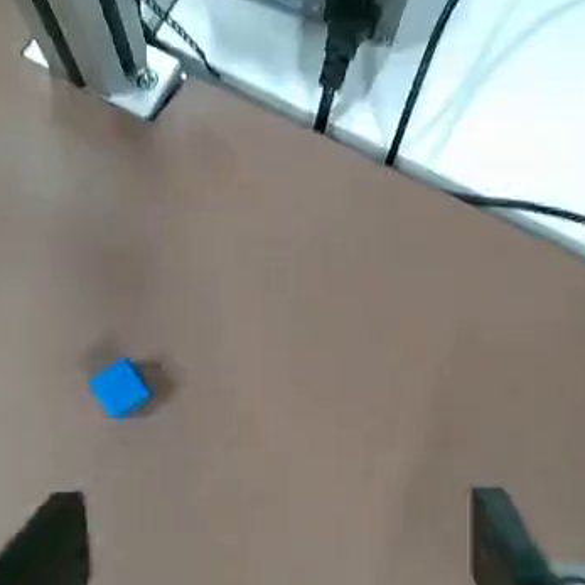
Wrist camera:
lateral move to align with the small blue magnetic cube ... 8.6 cm left
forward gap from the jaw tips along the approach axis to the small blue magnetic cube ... 14.6 cm
